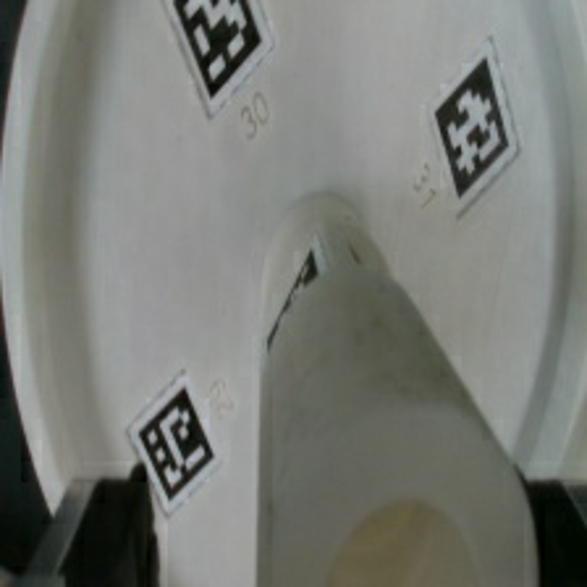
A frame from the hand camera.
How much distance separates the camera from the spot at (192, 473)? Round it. Around 0.16 meters.
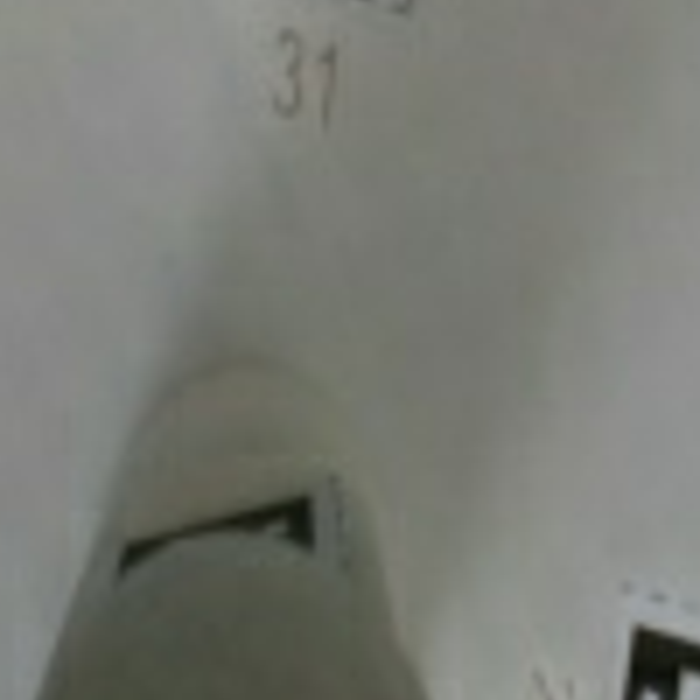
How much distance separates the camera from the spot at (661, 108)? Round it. Around 0.14 meters.
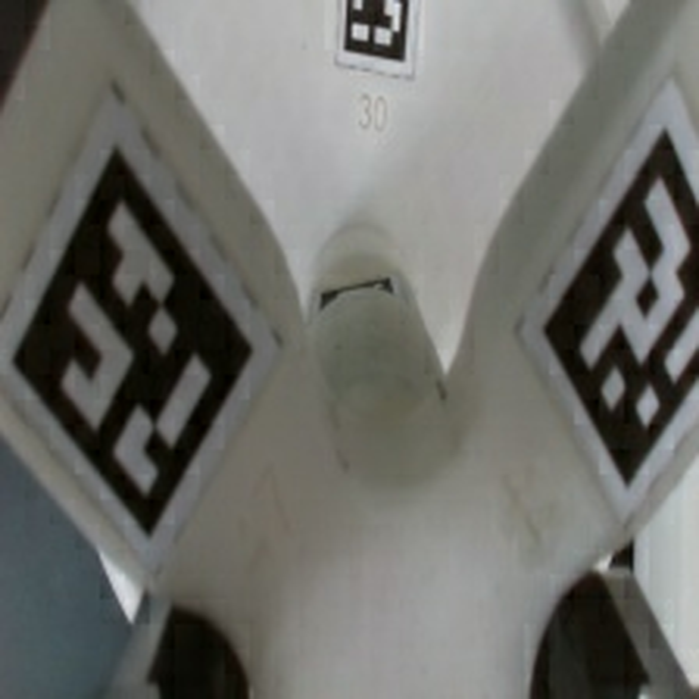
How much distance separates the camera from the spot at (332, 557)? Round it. Around 0.07 meters.
